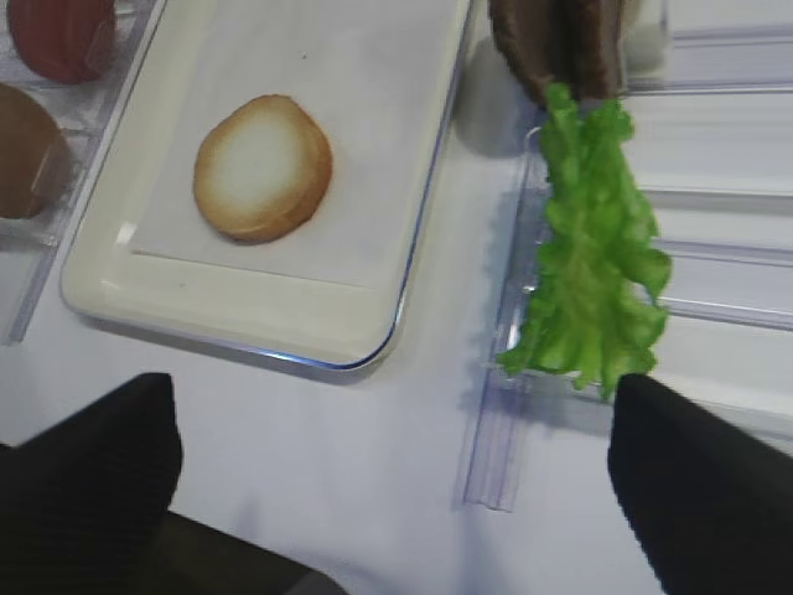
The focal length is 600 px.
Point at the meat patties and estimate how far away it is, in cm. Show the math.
Location: (22, 155)
Edge pixels: (35, 101), (35, 213)
Apparent size = 213 − 101 = 112 px
Actual size ≈ 8.2 cm
Distance from the camera = focal length × actual size / apparent size = 600 × 8.2 / 112 = 43.9 cm
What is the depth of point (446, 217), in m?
0.333
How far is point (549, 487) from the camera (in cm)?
26.8
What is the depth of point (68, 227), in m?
0.463
